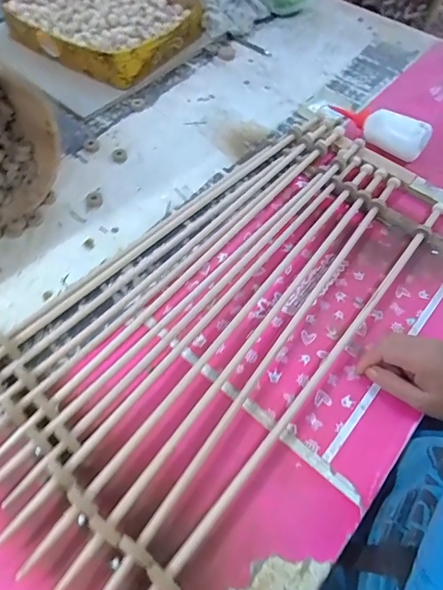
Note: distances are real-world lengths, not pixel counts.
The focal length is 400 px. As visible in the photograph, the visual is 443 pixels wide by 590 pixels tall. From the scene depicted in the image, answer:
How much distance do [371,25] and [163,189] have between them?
25.32 inches

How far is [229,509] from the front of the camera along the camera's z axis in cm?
41.9

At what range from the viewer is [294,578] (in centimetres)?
38.7

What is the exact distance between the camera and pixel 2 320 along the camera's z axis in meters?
0.51

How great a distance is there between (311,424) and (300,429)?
1.4cm

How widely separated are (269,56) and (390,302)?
60.8cm

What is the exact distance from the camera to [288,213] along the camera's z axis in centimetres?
62.8

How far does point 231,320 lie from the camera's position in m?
0.53

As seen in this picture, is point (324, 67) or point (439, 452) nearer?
point (439, 452)

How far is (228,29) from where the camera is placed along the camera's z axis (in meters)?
0.85

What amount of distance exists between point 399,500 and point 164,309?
1.125 feet

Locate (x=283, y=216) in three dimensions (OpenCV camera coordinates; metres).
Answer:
(0.094, -0.121, 0.626)

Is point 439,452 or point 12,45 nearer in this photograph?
point 439,452

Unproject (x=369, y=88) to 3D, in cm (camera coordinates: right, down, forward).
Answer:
(28.6, -40.1, 79.4)

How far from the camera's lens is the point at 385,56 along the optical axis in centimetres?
84.7

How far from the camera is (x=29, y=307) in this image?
1.729ft

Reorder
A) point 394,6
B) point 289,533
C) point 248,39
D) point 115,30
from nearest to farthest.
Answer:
1. point 289,533
2. point 115,30
3. point 248,39
4. point 394,6

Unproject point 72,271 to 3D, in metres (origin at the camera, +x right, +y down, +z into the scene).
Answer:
(-0.212, -0.033, 0.559)

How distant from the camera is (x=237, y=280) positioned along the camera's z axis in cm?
56.3

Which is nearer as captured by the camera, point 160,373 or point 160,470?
point 160,470

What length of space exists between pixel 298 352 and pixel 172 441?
18.8 centimetres

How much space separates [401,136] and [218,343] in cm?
46.3

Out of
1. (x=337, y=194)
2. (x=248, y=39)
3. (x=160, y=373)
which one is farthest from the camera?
(x=248, y=39)
